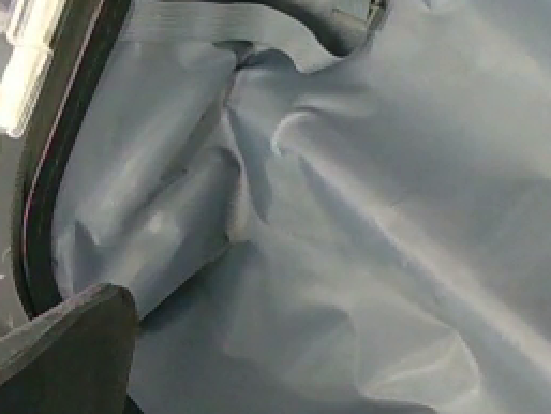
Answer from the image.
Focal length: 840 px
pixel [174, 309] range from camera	46.4 centimeters
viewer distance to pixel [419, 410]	40.8 centimeters
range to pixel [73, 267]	45.3 centimeters
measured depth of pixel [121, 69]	41.9 centimeters
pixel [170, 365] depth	43.5 centimeters
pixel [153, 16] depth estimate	40.8 centimeters
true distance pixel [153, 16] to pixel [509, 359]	23.1 centimeters
